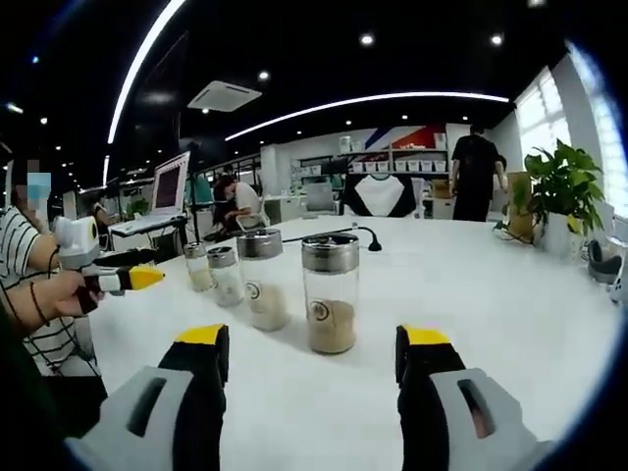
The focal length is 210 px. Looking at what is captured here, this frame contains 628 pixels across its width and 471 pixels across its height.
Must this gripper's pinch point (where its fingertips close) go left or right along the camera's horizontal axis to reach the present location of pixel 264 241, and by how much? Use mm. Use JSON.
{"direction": "left", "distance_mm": 62}

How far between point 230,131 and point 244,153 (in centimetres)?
169.0

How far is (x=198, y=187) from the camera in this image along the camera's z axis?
166.7 cm

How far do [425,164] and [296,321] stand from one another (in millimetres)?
4922

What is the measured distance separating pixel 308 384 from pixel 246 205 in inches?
89.87

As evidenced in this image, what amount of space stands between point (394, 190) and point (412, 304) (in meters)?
1.092

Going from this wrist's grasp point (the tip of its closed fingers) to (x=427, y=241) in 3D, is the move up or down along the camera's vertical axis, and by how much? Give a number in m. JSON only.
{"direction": "up", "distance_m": 0.035}

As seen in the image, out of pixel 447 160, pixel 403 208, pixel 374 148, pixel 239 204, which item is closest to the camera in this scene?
pixel 403 208

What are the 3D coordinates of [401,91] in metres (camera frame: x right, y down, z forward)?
(1.558, -2.487, 2.697)

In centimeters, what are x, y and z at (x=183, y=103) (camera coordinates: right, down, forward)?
(-214.5, -219.9, 242.8)

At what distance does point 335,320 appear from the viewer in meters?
0.182

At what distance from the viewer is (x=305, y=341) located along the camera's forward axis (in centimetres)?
21.6

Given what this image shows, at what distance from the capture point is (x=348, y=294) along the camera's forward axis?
0.592ft

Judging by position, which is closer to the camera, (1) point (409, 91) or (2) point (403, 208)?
(2) point (403, 208)

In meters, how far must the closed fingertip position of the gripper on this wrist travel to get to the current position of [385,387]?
0.098

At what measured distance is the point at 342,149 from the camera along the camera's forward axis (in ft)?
16.664

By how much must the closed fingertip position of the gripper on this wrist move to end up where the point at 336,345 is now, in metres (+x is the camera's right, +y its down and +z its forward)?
(0.013, 0.057, 0.061)

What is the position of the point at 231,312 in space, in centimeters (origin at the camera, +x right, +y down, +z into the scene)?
(-12.1, 11.6, 27.9)

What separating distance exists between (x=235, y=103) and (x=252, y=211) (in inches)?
82.96

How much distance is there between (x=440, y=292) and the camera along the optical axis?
0.282 metres

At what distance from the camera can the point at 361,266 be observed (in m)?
0.428

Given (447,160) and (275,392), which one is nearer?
(275,392)

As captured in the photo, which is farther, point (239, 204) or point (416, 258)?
point (239, 204)

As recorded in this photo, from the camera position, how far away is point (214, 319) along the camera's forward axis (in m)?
0.259

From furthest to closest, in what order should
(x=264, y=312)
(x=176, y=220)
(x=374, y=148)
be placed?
(x=374, y=148)
(x=176, y=220)
(x=264, y=312)

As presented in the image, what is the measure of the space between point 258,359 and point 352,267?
0.140 m

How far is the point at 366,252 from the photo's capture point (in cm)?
51.0
